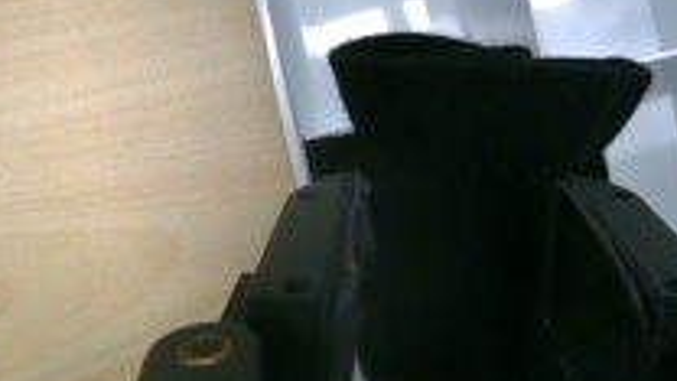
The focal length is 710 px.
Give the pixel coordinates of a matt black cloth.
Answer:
(483, 271)

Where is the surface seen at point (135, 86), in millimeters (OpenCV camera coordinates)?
(-59, -30, 210)

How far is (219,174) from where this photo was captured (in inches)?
8.38

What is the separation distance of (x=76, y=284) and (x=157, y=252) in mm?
25

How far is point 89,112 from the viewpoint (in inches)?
8.24

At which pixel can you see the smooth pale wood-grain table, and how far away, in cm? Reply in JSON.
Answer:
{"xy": [56, 92], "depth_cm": 20.8}

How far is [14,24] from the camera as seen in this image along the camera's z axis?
0.207 m

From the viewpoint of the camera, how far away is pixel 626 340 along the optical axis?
77 mm

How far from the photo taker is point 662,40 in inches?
8.54

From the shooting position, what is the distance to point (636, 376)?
0.075 m

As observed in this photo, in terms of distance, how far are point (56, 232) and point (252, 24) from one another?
3.26 inches

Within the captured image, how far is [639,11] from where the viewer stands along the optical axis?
0.720 ft

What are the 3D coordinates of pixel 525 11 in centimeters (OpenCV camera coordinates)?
(4.4, -4.2, 16.4)

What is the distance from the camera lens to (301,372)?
0.246 feet

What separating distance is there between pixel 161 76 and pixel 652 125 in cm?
15.3

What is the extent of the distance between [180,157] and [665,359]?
0.536 feet
